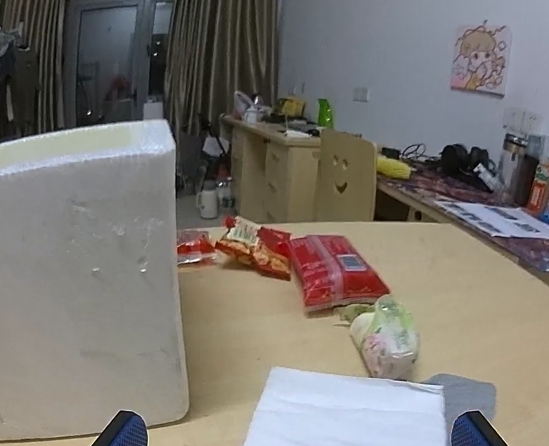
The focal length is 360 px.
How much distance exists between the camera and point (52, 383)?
15.5 cm

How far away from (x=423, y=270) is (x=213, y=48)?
11.257ft

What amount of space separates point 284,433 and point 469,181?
1153 mm

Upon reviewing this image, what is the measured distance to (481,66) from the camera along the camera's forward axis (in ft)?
3.92

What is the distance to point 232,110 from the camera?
343.0cm

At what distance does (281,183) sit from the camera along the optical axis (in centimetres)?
179.2

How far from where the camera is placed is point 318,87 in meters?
2.63

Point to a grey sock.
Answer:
[464, 405]

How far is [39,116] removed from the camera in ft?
9.39

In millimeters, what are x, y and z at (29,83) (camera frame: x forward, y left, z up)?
(2590, 2179, 1411)

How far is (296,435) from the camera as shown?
7.09 inches

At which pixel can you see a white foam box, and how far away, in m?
[41,287], 0.139 m

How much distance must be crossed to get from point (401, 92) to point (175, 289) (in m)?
1.83

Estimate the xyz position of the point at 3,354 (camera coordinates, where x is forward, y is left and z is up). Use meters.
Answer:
(0.140, 0.141, -0.056)

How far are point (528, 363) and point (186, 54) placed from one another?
3.60 metres

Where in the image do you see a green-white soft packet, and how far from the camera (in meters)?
(385, 336), 0.235 meters

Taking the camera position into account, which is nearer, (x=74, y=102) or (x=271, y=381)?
(x=271, y=381)

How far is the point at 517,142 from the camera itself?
90.2 centimetres

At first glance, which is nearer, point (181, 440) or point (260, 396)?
point (181, 440)

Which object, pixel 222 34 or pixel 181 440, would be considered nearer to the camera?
pixel 181 440
